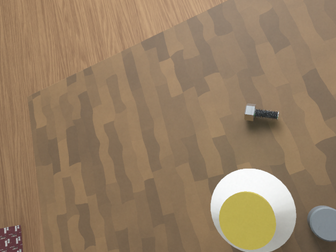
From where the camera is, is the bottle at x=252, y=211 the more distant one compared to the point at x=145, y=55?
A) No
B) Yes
A
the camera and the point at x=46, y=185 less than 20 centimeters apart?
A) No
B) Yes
A
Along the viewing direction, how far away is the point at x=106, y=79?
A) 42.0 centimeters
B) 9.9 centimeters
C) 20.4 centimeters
A
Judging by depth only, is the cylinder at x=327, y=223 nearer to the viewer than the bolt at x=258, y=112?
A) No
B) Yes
B
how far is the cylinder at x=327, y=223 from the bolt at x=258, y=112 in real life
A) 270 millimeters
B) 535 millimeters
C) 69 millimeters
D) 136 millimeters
D
